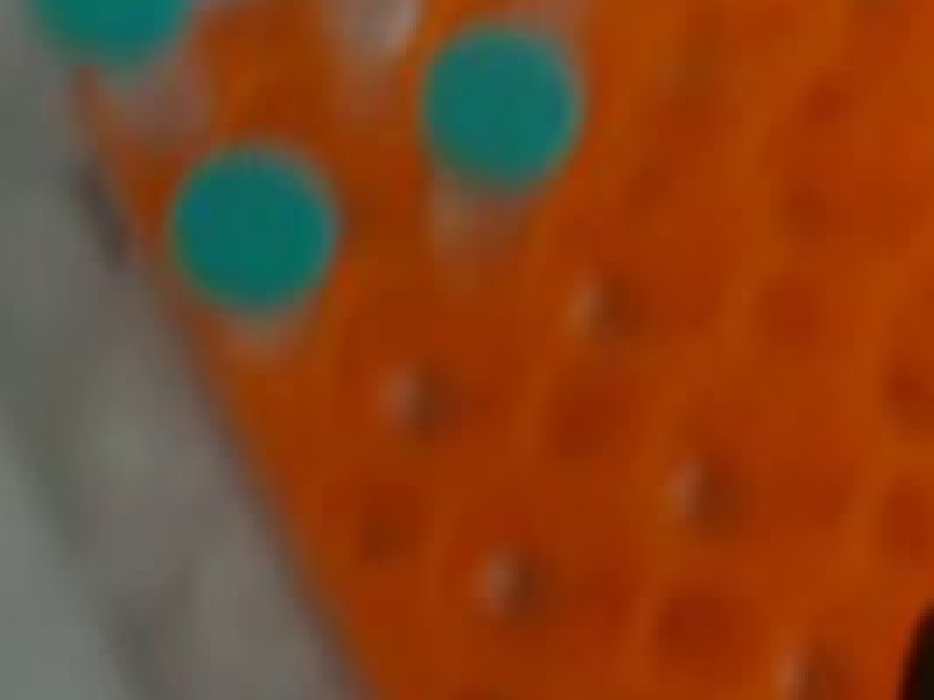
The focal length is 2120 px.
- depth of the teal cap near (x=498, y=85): 0.279 m
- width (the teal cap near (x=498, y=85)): 0.021 m
